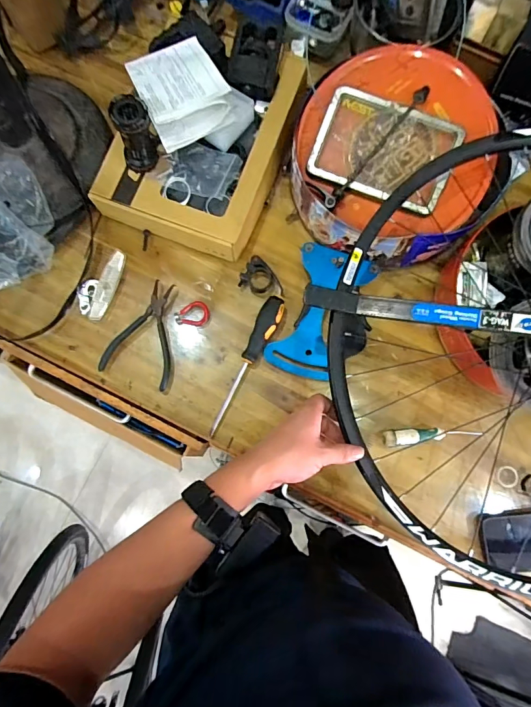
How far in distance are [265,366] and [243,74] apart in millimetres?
430

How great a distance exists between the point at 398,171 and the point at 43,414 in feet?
4.33

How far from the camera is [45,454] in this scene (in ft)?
4.46

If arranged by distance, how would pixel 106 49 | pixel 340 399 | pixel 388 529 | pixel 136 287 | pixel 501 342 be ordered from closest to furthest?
pixel 340 399 < pixel 501 342 < pixel 388 529 < pixel 136 287 < pixel 106 49

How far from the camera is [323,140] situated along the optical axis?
23.43 inches

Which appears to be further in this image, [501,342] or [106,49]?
[106,49]

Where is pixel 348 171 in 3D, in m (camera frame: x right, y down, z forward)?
(0.117, -0.256, 0.590)

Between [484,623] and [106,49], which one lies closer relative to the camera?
[106,49]

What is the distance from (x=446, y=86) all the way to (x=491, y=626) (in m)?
1.53

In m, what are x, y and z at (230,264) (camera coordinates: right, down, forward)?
(-0.055, -0.135, 0.631)

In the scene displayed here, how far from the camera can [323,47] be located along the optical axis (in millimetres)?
719

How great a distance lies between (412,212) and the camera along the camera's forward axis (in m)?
0.57

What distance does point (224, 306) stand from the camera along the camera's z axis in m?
0.62

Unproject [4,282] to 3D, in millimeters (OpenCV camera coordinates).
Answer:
(-396, -105, 613)

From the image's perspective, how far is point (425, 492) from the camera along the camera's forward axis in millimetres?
578

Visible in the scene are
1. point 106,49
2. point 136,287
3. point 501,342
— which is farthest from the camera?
point 106,49

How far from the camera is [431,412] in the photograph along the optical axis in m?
0.60

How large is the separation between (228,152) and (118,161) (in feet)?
0.52

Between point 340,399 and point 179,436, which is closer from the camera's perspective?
point 340,399

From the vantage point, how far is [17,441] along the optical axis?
1.34 m

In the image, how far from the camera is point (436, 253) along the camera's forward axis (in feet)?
2.07

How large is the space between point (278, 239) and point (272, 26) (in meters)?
0.29

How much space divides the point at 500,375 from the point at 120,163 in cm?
59.9
